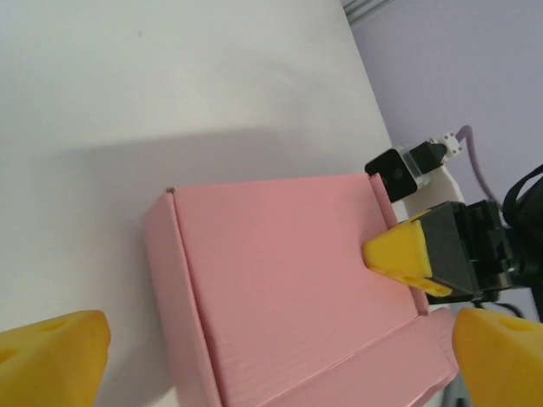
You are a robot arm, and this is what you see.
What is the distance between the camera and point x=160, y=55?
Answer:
Approximately 238 mm.
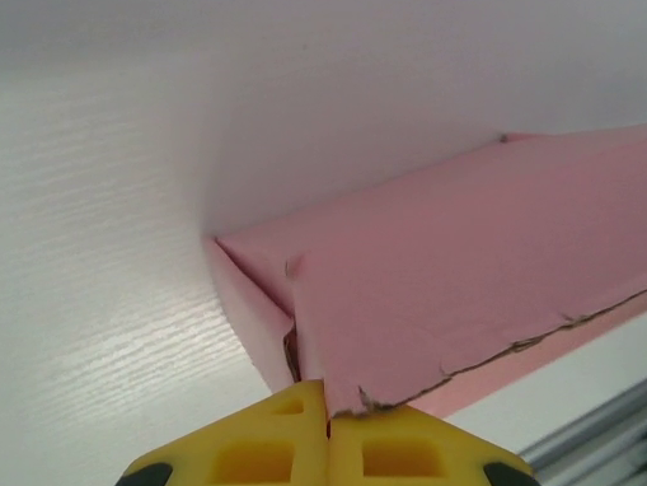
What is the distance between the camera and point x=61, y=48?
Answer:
Approximately 157 mm.
